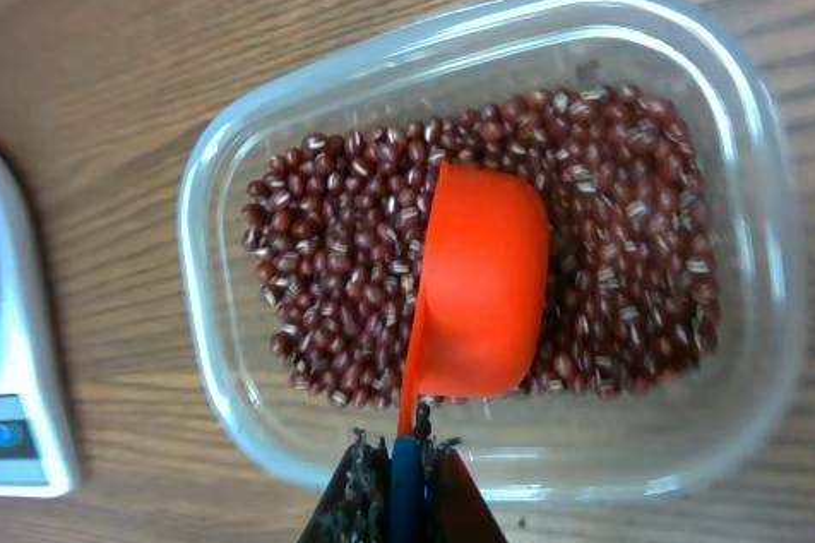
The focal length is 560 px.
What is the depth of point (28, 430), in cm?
30.2
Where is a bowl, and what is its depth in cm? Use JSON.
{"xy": [555, 447], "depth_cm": 20.3}
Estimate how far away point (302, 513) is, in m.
0.25
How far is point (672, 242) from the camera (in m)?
0.15
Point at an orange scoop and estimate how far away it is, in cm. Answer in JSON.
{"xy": [483, 266], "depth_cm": 13.3}
